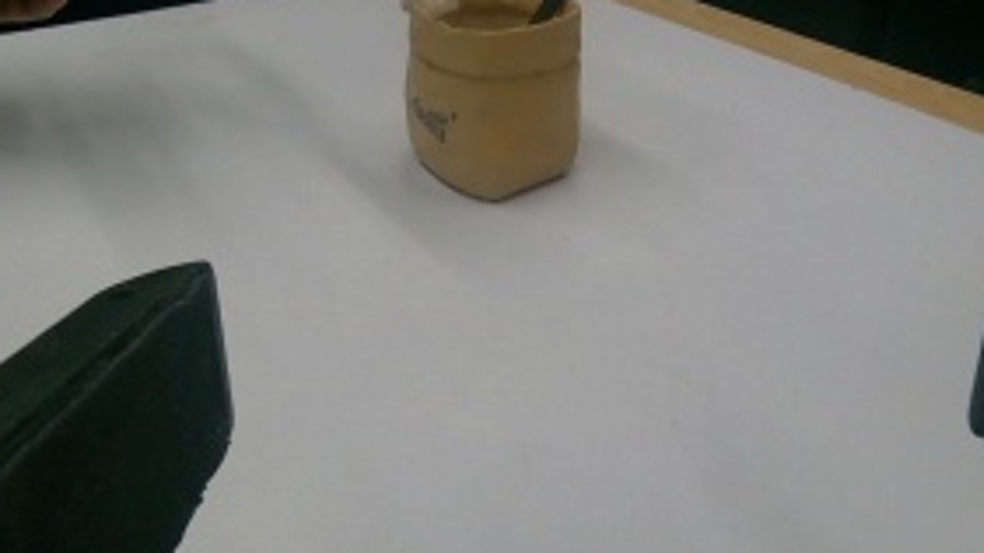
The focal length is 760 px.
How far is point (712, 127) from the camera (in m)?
0.400
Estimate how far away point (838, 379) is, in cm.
24.9
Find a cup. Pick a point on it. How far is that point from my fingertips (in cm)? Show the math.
Where the fingertips would meet: at (587, 278), depth ≈ 11.2 cm
Cup: at (495, 64), depth ≈ 30.3 cm
Forward = object depth - fingertip depth = 30.3 - 11.2 = 19.1 cm
Right of the fingertips ≈ -2.2 cm
Down from the fingertips ≈ -7.4 cm
Straight-line distance = √(forward² + right² + down²) = √(19.1² + (-2.2)² + (-7.4)²) = 20.6 cm
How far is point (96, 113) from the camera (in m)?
0.410
